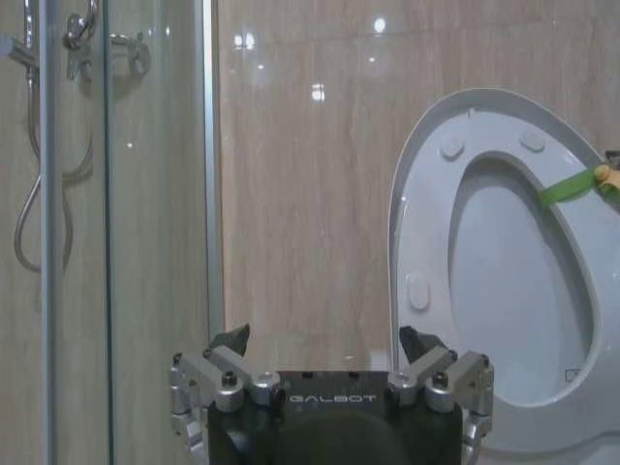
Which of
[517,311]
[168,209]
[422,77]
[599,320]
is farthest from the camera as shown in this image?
[422,77]

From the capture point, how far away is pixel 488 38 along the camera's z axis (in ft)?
2.637

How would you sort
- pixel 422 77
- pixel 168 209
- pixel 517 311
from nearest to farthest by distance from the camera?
pixel 517 311 → pixel 168 209 → pixel 422 77

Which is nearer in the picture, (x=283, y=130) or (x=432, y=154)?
(x=432, y=154)

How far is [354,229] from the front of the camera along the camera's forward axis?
2.709 ft

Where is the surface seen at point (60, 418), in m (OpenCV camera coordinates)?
(-0.343, 0.183, 0.433)

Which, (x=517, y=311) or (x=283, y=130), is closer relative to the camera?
(x=517, y=311)

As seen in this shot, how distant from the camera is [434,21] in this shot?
81.5 centimetres

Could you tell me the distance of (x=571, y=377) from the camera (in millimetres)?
504

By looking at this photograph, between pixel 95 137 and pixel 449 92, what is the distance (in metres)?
0.778

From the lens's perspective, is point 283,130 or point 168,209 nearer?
point 168,209

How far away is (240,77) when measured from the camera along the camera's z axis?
2.829 feet

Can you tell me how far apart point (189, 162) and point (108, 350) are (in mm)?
402

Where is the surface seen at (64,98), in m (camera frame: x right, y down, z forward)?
(-0.344, -0.149, 0.439)

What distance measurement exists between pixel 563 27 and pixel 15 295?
157.3 cm

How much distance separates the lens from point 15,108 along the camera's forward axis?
2.912 feet

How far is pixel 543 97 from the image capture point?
2.596 feet

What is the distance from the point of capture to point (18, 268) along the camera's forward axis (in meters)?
0.894

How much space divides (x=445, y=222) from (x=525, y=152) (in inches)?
6.66

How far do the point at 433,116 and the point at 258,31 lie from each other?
53.4 centimetres

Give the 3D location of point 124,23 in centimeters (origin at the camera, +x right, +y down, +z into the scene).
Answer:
(-32.0, -27.9, 53.8)

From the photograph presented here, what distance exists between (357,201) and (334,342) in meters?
0.283

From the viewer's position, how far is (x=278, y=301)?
838 mm
